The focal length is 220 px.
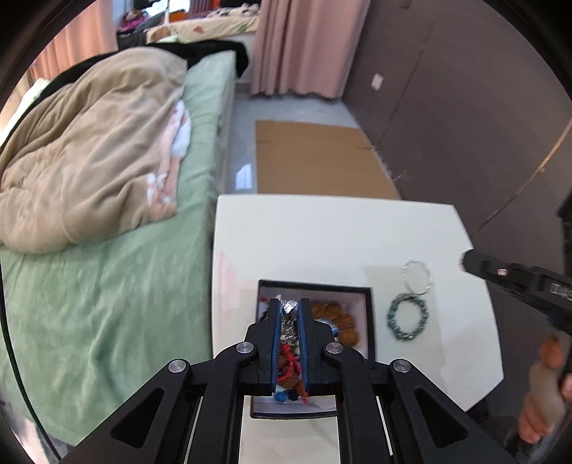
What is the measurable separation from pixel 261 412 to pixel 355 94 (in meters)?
1.709

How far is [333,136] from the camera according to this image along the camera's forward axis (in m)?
1.171

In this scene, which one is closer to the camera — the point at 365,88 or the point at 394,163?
the point at 394,163

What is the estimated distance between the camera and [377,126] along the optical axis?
1.087m

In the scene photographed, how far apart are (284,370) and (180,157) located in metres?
0.350

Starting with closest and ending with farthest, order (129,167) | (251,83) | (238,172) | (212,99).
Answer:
(129,167)
(212,99)
(238,172)
(251,83)

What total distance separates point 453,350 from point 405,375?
0.899 ft

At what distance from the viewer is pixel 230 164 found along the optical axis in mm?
953

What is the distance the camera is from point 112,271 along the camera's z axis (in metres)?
0.217

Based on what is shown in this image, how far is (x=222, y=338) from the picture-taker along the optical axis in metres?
0.206

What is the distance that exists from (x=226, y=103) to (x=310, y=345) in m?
0.703

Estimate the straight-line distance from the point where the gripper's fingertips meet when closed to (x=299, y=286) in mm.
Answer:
59

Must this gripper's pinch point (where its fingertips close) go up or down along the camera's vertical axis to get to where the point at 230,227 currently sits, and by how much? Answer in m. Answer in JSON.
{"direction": "up", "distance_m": 0.060}

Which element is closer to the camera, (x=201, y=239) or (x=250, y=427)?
(x=250, y=427)

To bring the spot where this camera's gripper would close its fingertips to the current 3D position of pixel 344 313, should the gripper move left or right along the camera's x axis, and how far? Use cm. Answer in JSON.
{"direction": "right", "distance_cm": 6.0}

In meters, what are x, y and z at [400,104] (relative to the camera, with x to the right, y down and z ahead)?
(0.577, -0.736, 0.835)

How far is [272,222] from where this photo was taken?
282 mm

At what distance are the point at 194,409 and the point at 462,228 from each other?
18.70 inches

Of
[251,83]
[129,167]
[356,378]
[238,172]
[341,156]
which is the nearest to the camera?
[356,378]

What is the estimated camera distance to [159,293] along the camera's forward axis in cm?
22.0

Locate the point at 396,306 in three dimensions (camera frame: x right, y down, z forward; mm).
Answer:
(137, 74, 247)

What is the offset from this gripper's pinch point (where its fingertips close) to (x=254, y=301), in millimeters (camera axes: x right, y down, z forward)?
(-36, 23, 100)

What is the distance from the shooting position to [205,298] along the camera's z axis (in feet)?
0.773

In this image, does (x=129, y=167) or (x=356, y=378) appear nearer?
(x=356, y=378)

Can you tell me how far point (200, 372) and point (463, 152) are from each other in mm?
935

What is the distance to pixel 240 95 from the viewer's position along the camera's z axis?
4.320 feet

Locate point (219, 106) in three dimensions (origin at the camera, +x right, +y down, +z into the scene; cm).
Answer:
(-17.5, -36.3, 45.9)
